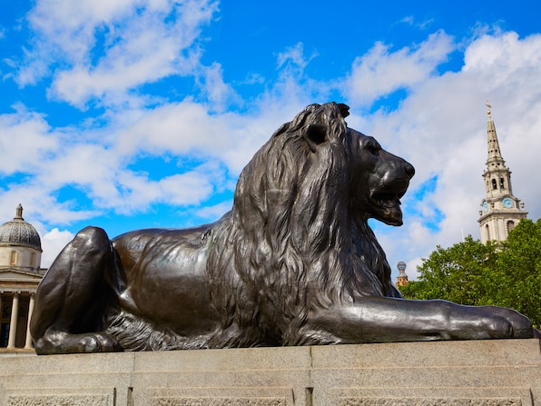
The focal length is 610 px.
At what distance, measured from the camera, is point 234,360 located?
13.6 ft

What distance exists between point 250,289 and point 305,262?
0.49 m

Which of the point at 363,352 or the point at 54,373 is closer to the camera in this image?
the point at 363,352

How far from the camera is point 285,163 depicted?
4816 millimetres

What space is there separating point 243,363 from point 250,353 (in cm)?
8

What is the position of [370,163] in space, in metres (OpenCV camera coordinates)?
(0.85, -0.34, 5.10)

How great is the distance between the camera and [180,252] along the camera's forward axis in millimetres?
5170

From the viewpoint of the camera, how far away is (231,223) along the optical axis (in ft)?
16.3

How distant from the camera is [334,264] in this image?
432 cm

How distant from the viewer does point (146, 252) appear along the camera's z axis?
5.40 metres

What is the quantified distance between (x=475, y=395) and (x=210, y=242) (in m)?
2.49

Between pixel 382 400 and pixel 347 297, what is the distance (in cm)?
80

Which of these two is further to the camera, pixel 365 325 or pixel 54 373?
pixel 54 373

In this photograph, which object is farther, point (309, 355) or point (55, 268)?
point (55, 268)

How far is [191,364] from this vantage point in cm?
432

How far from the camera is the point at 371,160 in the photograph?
201 inches

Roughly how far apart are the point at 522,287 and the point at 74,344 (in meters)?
28.6

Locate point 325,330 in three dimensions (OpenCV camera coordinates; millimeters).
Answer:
(374, 864, 4114)

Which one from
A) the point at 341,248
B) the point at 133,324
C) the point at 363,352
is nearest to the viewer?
the point at 363,352

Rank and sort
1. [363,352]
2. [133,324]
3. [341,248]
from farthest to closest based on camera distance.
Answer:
[133,324]
[341,248]
[363,352]

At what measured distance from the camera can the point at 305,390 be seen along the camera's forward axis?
378 cm

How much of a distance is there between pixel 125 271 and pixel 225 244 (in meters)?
1.15

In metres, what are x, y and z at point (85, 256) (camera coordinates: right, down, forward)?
(-1.61, 0.47, 5.29)
